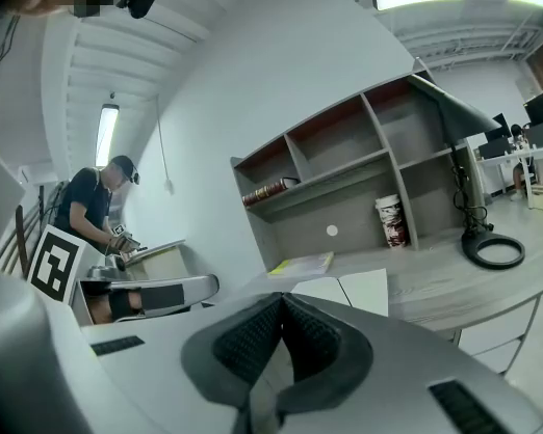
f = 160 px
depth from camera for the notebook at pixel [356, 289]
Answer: 12.9 inches.
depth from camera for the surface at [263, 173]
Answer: 30.8 inches.
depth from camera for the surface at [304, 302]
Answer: 3.8 inches.
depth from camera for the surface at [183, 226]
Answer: 52.7 inches.
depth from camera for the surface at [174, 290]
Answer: 5.0 inches.
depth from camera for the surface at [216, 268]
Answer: 46.5 inches.
